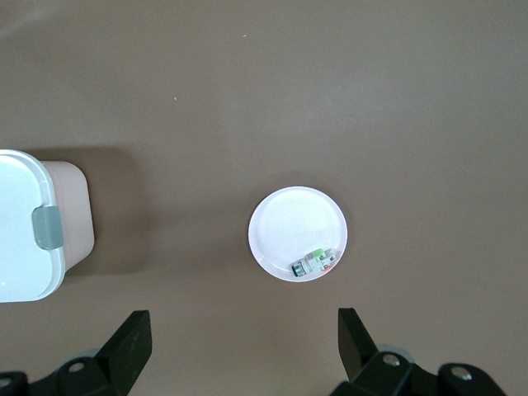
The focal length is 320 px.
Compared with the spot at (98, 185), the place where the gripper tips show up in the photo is lower.
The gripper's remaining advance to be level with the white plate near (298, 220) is 0.440 meters.
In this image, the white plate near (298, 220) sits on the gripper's right.
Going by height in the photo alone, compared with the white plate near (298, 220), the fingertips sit lower.
